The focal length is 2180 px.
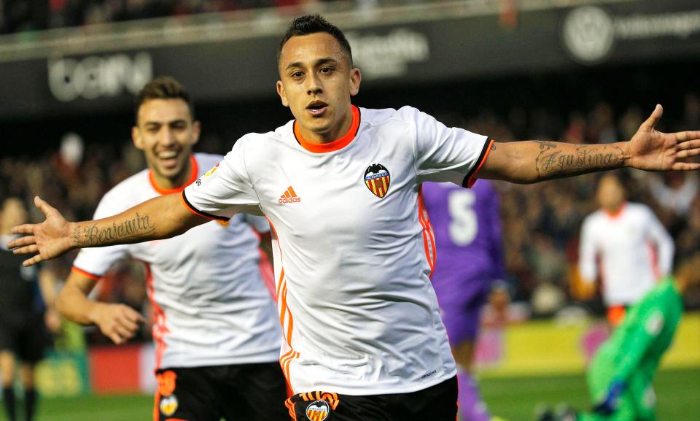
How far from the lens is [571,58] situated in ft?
128

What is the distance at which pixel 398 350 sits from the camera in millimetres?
8820

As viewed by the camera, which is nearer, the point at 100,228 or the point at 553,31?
the point at 100,228

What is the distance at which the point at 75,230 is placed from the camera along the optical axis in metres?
9.09

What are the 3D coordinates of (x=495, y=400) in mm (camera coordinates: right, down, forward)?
(1761, 2295, 26344)

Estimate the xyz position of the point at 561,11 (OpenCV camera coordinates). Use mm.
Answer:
(3735, -3510, 38375)

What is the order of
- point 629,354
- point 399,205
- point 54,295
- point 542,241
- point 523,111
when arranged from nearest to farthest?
point 399,205, point 629,354, point 54,295, point 542,241, point 523,111

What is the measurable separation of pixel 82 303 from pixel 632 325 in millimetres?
7050

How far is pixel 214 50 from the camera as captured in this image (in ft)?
141

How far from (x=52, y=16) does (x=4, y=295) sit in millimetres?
19385

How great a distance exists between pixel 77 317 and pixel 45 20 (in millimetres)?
32951

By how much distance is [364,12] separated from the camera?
40469 millimetres

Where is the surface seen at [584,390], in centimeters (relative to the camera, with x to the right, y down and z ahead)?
(287, 221, 2669)

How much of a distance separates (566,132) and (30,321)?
1994 cm

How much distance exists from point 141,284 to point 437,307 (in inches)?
1160

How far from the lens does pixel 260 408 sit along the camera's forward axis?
1160 cm

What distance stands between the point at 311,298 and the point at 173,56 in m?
34.8

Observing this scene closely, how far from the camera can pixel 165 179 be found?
12148 millimetres

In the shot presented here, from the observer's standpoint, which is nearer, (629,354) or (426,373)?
(426,373)

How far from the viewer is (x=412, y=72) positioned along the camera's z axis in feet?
137

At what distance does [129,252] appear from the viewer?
12.0 meters

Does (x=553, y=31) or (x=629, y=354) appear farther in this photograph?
(x=553, y=31)

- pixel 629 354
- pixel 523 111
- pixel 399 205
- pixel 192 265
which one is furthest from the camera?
pixel 523 111
